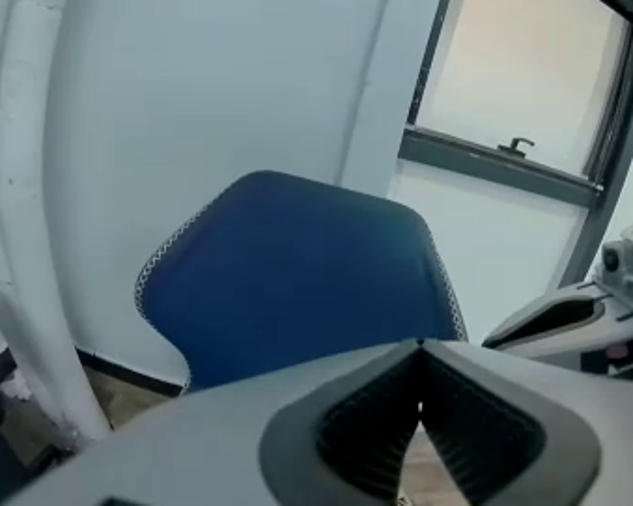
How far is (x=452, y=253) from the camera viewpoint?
3.033 ft

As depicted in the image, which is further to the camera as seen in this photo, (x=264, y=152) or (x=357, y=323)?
(x=264, y=152)

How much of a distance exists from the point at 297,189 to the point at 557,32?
3.401ft

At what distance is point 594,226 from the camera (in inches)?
28.50

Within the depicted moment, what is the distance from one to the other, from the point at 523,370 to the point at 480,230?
3.128 ft

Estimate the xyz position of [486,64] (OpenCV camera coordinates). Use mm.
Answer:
(502, -594, 643)

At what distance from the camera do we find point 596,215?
0.716m

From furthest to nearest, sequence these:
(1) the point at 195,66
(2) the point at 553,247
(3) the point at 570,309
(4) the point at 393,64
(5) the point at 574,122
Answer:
(2) the point at 553,247 > (5) the point at 574,122 > (1) the point at 195,66 > (4) the point at 393,64 > (3) the point at 570,309

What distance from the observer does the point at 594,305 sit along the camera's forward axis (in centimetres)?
13.6

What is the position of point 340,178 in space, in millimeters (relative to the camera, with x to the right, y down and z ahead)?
(43, -144, 540)

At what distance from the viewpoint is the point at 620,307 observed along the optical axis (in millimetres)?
117

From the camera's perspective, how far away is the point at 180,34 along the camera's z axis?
462 mm

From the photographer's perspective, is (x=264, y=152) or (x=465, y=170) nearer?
(x=264, y=152)

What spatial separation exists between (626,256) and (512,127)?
0.851m

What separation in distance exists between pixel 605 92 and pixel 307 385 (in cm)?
132.1

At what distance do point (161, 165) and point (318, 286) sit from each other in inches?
17.33

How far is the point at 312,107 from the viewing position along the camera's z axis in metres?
0.491

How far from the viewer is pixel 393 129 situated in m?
0.479

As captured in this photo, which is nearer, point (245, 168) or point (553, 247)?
point (245, 168)

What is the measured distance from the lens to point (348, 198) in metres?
0.386

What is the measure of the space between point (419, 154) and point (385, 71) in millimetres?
367

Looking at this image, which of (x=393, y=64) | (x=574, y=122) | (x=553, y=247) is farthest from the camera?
(x=553, y=247)

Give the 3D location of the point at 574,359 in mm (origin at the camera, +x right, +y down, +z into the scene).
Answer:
(146, 74, 122)
